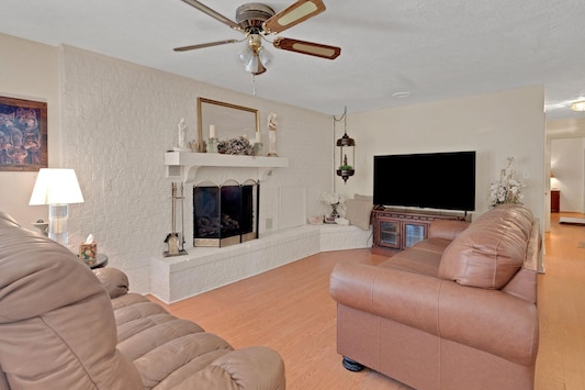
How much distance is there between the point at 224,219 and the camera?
13.0 feet

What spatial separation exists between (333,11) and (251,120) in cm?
246

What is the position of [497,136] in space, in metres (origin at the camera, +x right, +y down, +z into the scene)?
(2.77, -0.80, 4.43)

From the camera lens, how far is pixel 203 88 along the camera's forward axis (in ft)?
12.3

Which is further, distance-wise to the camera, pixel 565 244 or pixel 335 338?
pixel 565 244

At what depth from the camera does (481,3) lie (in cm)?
210

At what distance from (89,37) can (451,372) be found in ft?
11.1

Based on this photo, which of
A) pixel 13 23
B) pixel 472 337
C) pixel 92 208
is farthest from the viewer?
pixel 92 208

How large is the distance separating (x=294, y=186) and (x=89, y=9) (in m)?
3.65

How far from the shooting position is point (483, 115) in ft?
14.8

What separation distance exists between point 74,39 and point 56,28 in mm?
199

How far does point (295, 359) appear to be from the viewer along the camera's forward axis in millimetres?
2275

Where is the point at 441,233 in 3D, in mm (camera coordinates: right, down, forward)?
(1713, 438, 3784)

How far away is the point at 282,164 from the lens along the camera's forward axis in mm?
4617

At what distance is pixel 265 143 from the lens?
4682 millimetres

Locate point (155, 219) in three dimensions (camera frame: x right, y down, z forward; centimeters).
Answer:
(-149, 26, 338)

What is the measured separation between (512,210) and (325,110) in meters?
3.48

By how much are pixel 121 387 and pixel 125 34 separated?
2.55 meters

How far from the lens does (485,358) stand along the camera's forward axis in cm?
164

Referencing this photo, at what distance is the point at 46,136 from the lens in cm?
259

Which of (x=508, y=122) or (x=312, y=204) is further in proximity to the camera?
(x=312, y=204)

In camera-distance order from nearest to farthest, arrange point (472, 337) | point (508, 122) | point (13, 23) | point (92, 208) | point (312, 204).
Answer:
point (472, 337) → point (13, 23) → point (92, 208) → point (508, 122) → point (312, 204)

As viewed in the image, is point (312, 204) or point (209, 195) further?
point (312, 204)
